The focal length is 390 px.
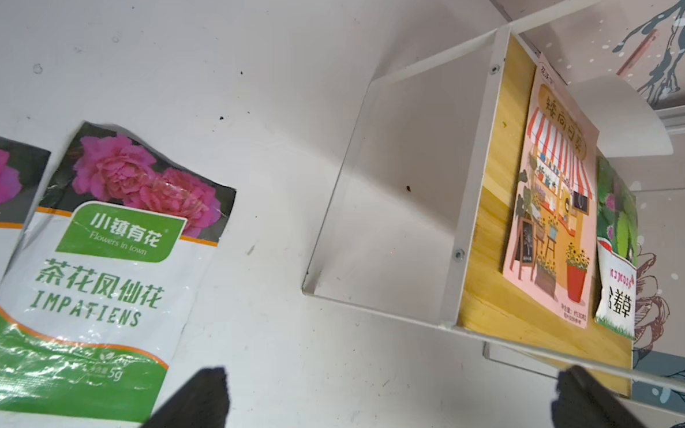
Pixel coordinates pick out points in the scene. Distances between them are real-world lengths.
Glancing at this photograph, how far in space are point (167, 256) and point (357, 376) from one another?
19.7cm

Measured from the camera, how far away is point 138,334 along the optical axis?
27.5 cm

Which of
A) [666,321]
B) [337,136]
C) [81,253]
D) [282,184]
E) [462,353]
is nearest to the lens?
[81,253]

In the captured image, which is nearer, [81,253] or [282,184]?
[81,253]

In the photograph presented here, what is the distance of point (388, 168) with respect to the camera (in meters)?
0.405

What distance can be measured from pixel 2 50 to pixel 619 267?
485 mm

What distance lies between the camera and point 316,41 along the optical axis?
354mm

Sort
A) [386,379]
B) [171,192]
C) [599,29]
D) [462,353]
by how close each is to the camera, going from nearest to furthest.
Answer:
[171,192] < [386,379] < [462,353] < [599,29]

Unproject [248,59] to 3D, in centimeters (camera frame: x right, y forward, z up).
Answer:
(-7.5, 31.6, 11.9)

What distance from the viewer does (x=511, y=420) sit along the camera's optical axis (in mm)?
526

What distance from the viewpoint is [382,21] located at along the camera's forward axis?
40.3 cm

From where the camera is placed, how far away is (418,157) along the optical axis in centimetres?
43.1

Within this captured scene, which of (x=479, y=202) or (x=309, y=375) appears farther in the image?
(x=309, y=375)

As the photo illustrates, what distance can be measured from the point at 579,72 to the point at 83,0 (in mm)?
794

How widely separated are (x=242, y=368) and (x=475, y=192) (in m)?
0.208

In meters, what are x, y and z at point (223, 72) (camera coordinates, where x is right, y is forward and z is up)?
(-0.091, 0.305, 0.104)

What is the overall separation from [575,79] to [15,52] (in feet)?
2.763

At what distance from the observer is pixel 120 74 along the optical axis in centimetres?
26.7

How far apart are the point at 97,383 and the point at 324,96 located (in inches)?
9.87

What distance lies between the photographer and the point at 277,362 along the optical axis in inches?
12.94

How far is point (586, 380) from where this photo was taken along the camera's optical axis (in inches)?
3.34

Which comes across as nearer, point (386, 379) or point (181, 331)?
point (181, 331)

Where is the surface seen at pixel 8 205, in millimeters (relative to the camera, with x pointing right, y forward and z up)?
(-179, 238, 7)
